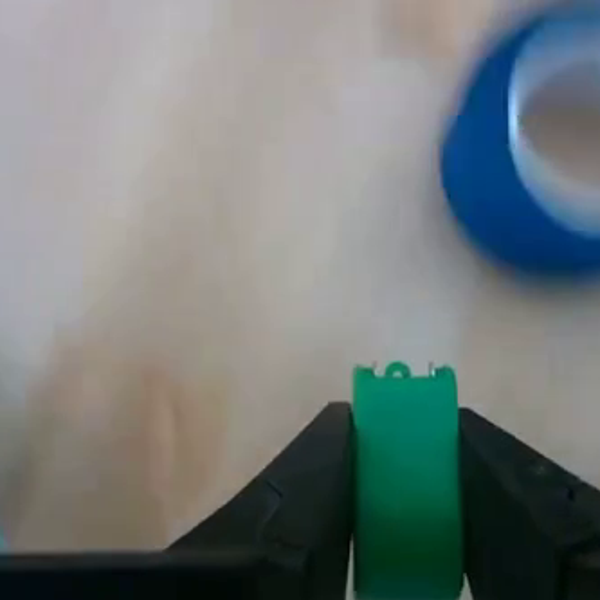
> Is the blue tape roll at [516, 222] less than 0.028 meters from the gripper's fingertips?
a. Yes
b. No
b
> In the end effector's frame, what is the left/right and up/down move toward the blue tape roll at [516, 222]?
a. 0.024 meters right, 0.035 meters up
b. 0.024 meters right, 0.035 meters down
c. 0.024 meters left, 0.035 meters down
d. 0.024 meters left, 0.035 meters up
a
